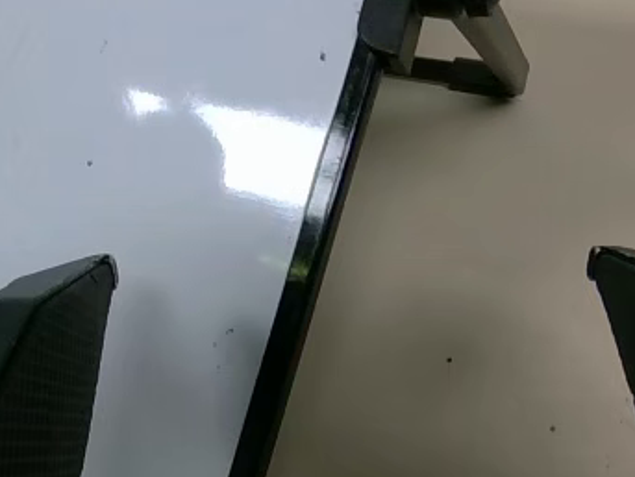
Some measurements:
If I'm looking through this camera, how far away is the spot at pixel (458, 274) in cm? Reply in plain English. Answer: 15.2 centimetres, roughly.
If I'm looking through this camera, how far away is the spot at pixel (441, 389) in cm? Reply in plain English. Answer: 14.1 centimetres, roughly.
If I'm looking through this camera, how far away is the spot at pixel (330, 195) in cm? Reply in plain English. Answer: 12.7 centimetres, roughly.
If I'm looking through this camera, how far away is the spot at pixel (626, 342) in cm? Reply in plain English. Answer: 9.9 centimetres, roughly.
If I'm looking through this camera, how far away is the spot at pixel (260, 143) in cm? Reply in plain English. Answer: 13.3 centimetres, roughly.
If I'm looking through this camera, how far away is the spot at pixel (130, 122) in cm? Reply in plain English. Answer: 14.3 centimetres, roughly.
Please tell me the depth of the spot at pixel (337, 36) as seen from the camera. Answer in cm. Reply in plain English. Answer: Maybe 13.1 centimetres.
